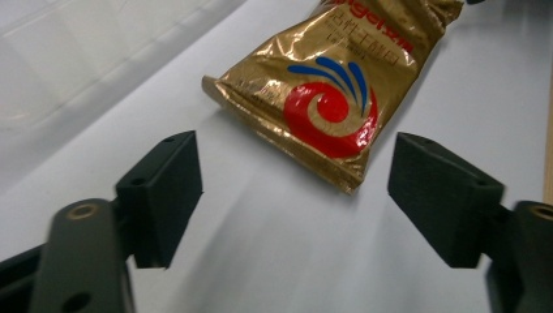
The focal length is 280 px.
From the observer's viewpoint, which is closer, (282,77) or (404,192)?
(404,192)

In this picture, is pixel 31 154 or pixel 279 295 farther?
pixel 31 154

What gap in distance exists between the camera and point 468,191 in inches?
2.82

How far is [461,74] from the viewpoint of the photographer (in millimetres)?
204

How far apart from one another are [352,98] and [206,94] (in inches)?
3.43

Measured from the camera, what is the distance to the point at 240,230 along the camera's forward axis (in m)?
0.131

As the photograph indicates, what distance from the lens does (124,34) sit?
172 millimetres

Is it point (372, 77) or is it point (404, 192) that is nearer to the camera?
point (404, 192)

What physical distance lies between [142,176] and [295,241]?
0.258ft

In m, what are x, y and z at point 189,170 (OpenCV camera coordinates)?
(-0.029, 0.005, 0.095)

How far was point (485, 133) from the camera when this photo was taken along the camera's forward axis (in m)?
0.176

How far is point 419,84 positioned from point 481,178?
14.2 centimetres

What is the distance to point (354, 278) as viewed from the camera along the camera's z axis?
0.402 feet

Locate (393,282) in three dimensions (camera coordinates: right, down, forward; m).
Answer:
(0.051, 0.055, 0.123)

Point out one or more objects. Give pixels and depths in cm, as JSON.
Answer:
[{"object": "packet", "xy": [326, 91], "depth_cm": 15.0}]

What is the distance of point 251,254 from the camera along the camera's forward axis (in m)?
0.125

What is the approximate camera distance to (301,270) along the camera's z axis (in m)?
0.123

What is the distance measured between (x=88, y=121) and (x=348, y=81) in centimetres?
14.6
